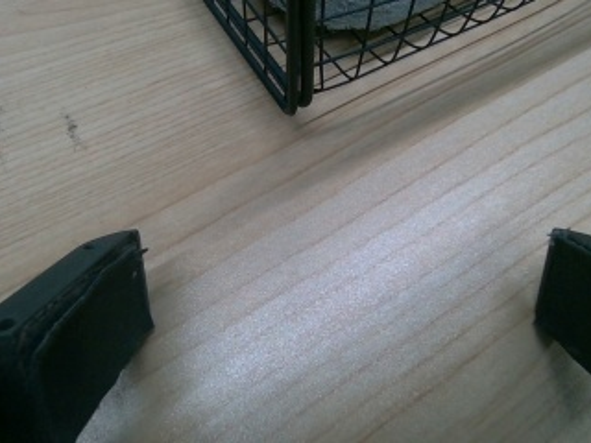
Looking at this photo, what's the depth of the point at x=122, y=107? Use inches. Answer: It's about 5 in away.
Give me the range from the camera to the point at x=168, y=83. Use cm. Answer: I'd say 13 cm.
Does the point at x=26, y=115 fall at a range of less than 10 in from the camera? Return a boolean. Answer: true
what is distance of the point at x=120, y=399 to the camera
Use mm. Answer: It's 91 mm away.
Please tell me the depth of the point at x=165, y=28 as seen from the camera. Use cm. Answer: The depth is 15 cm.
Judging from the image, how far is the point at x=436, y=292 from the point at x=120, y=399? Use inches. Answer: Best guess: 3 in.
